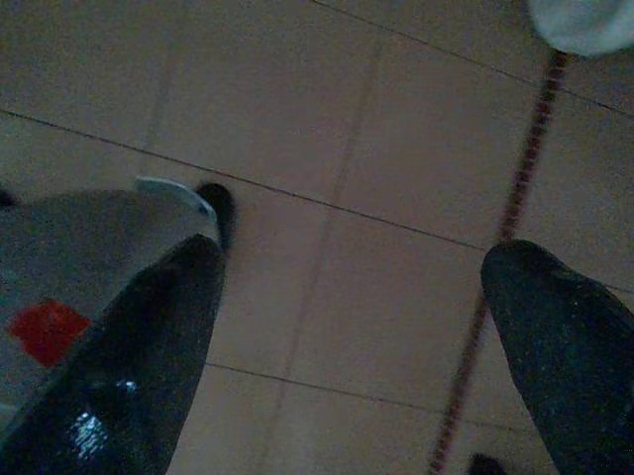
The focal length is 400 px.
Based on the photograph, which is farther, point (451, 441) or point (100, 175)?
point (451, 441)

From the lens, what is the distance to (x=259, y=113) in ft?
1.999

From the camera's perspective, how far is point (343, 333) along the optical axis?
2.164 ft

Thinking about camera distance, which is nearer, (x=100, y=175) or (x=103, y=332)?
(x=103, y=332)

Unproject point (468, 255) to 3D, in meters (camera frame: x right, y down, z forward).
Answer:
(0.258, 0.043, 0.671)

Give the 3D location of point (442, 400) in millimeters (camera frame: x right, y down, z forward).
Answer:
(223, 298, 694)

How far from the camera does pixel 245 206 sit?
0.623m

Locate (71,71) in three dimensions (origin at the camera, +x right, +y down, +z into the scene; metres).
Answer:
(-0.349, -0.227, 0.573)

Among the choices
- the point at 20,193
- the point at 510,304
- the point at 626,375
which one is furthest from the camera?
the point at 20,193

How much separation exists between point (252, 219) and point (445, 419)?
1.597ft

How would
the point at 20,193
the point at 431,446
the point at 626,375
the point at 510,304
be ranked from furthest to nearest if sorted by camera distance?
the point at 431,446 > the point at 20,193 > the point at 510,304 > the point at 626,375

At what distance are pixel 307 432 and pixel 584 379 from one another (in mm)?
687

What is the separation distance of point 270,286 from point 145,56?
1.281ft

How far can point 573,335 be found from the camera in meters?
0.066

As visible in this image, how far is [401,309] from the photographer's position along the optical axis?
0.667 m

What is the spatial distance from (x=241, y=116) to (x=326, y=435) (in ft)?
1.782

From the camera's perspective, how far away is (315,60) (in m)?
0.610

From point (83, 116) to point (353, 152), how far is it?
0.403 meters

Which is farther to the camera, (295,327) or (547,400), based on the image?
(295,327)

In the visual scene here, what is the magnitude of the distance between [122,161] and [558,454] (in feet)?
2.089

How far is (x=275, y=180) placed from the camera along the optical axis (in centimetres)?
62.5

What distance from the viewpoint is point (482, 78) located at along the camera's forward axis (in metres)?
0.643

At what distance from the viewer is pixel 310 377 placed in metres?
0.662
